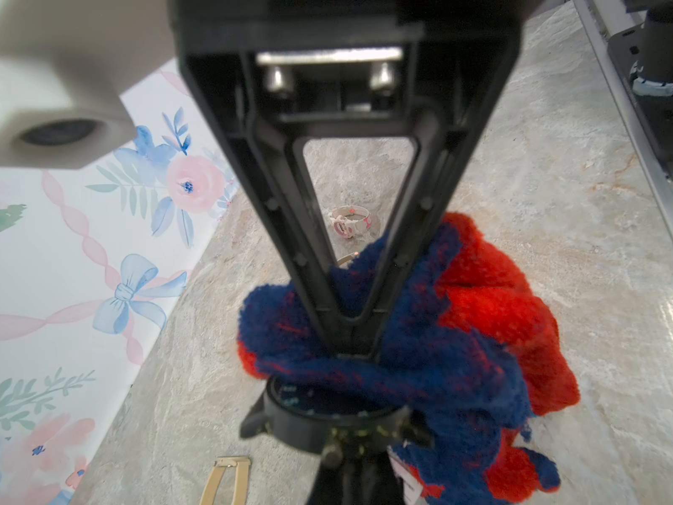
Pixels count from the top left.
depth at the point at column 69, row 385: 482 millimeters
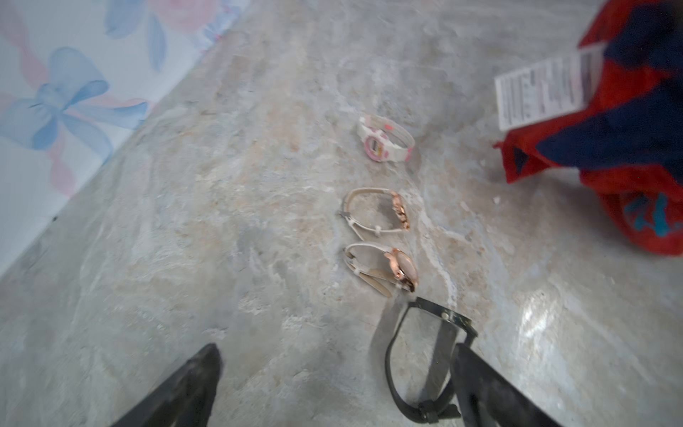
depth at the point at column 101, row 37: 349 millimeters
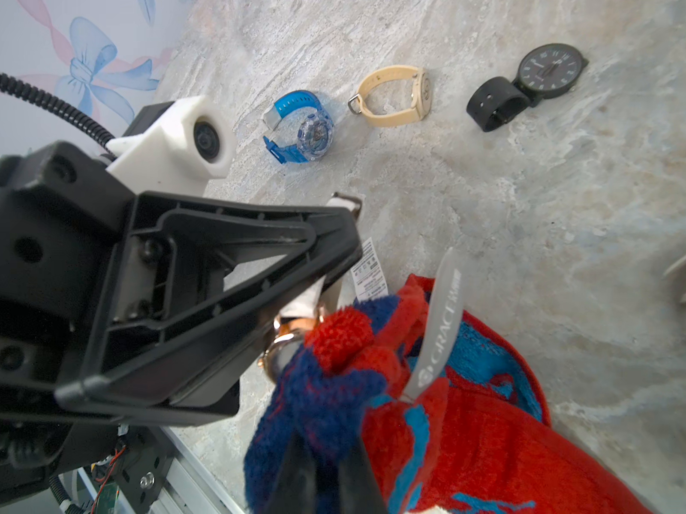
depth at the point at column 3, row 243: 70 millimeters
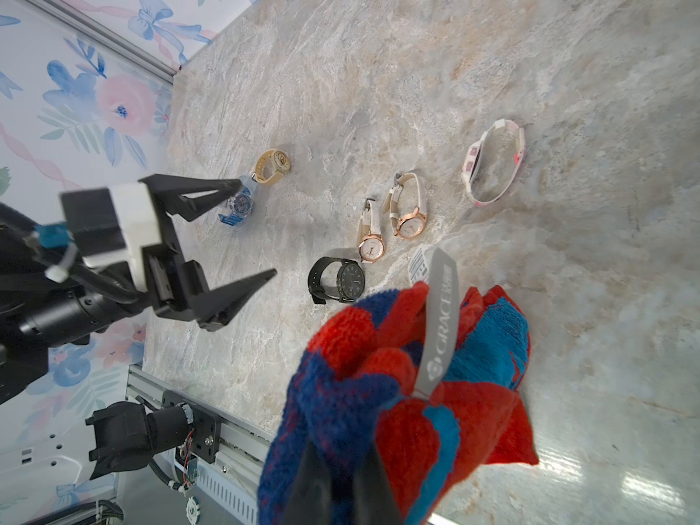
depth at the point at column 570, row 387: 231 millimeters
